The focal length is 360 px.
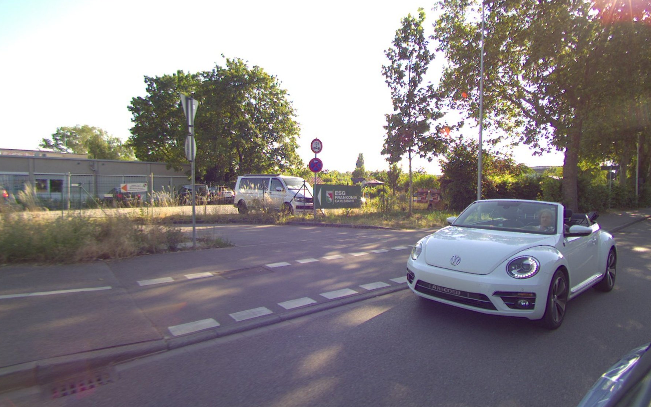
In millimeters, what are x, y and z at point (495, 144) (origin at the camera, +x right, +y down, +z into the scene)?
(11715, -3937, 25208)

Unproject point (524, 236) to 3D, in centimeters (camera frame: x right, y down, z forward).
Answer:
(241, 38, 446)

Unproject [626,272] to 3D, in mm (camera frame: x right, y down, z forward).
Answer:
(5708, 1258, 7028)

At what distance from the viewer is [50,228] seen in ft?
20.7

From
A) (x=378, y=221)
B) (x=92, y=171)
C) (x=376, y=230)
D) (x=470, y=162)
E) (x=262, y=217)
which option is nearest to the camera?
(x=376, y=230)

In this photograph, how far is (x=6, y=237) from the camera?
5.91 metres

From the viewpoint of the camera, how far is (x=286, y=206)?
1502 cm

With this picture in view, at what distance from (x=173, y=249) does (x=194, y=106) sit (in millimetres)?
3078

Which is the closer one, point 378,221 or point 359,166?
point 378,221

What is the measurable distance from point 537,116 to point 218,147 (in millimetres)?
26041

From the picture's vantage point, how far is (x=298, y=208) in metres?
15.7

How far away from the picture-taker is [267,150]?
38.9 meters

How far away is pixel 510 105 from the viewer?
25.5m

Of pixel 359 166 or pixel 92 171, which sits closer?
pixel 92 171

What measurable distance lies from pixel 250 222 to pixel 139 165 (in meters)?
28.3

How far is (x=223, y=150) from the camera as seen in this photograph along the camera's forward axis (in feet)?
111

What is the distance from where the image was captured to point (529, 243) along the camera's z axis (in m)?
4.27

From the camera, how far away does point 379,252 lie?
820 centimetres

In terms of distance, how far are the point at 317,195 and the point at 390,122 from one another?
4470 mm

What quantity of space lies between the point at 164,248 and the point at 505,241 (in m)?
6.49

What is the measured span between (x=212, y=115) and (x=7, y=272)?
35.0m

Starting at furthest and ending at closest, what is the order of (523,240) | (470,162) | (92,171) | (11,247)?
(92,171), (470,162), (11,247), (523,240)

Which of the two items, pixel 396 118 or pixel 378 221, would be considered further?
pixel 396 118
